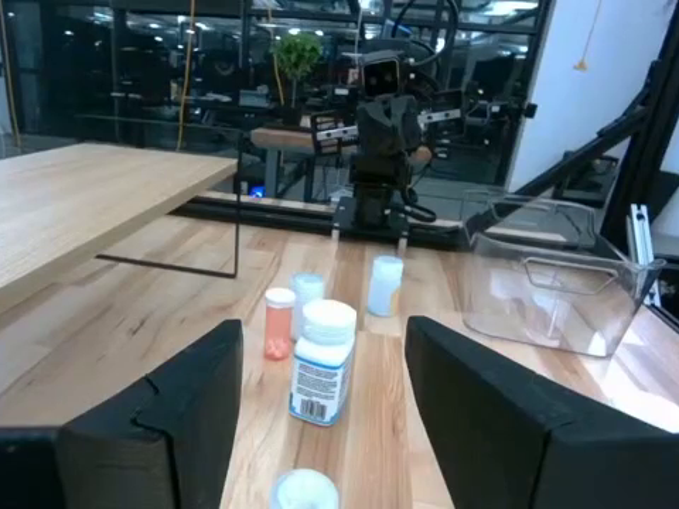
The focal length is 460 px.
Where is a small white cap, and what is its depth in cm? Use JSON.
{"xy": [279, 296], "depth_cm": 39.7}
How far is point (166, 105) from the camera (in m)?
3.43
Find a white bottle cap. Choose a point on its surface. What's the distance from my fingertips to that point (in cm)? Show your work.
Where the fingertips would meet: pixel (323, 340), depth ≈ 11.0 cm
White bottle cap: pixel (303, 489), depth ≈ 21.2 cm
Ahead = object depth − fingertip depth = 21.2 − 11.0 = 10.2 cm
Right of the fingertips ≈ 0.0 cm
Down from the fingertips ≈ 8.8 cm
Distance = √(ahead² + right² + down²) = √(10.2² + 0.0² + 8.8²) = 13.5 cm
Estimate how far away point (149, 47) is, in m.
3.30
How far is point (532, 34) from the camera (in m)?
3.04
